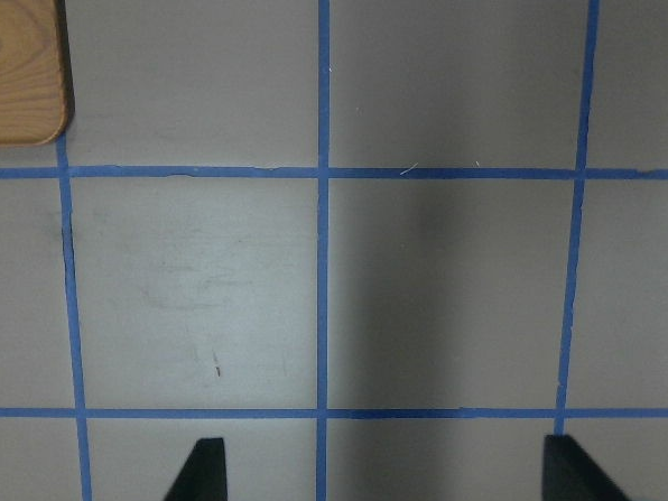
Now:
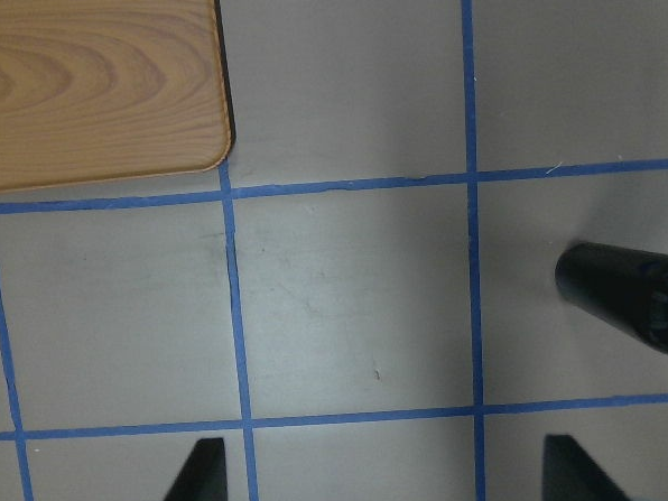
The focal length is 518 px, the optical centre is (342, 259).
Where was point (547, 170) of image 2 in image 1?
[401, 171]
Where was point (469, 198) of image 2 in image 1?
[319, 194]
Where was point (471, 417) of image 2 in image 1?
[314, 420]
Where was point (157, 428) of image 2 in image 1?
out of view
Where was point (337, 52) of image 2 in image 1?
[186, 29]
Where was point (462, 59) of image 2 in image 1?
[317, 48]
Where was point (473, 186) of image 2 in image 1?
[324, 182]
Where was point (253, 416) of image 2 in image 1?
[87, 405]
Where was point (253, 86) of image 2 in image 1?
[95, 59]
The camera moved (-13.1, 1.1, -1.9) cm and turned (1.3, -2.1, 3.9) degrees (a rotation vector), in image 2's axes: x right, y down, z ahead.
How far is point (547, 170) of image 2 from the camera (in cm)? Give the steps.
Same point in image 1: (401, 171)
Lens distortion: small
Corrected for the turn = (401, 171) rotated by (-1.3, 2.1, -3.9) degrees = (414, 178)
Shift in x = 414 − 547 = -133 px
Pixels from centre = 414 − 342 = 72 px
Depth = (focal length × move right − pixels from centre × move ahead) / shift = (518 × (-13.1) − 72 × (-1.9)) / (-133) = (-6785.8 − (-136.8)) / (-133) = -6649 / (-133) = 50.0 cm
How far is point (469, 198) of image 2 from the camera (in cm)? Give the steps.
Same point in image 1: (319, 194)
Lens distortion: small
Corrected for the turn = (319, 194) rotated by (-1.3, 2.1, -3.9) degrees = (334, 207)
Shift in x = 334 − 469 = -135 px
Pixels from centre = 334 − 342 = -8 px
Depth = (focal length × move right − pixels from centre × move ahead) / shift = (518 × (-13.1) − (-8) × (-1.9)) / (-135) = (-6785.8 − 15.2) / (-135) = -6801 / (-135) = 50.4 cm
